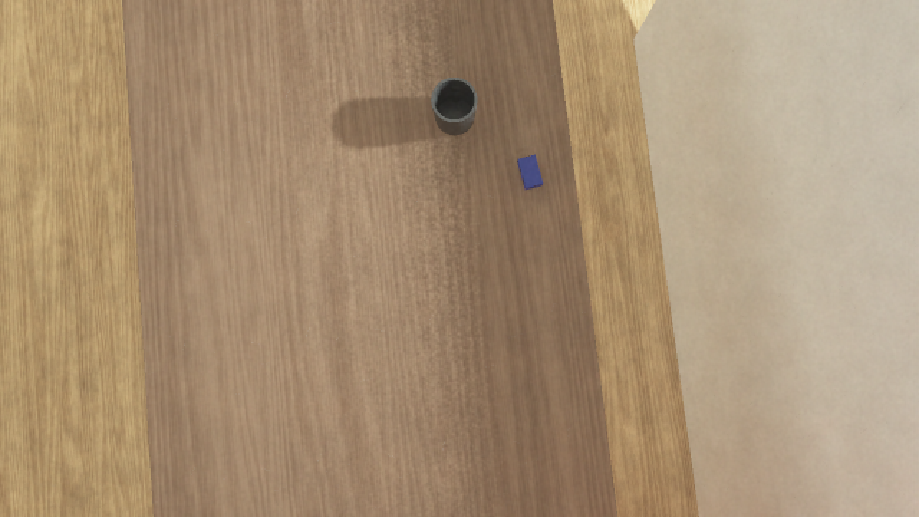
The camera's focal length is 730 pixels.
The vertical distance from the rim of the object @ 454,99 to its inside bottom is 7.2 cm.
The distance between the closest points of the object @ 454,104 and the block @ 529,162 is 8.8 cm.
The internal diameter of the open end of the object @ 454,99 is 5.8 cm.
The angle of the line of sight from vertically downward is 6 degrees.
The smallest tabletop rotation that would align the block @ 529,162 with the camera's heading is 12 degrees.
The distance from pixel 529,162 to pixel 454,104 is 14.8 cm.
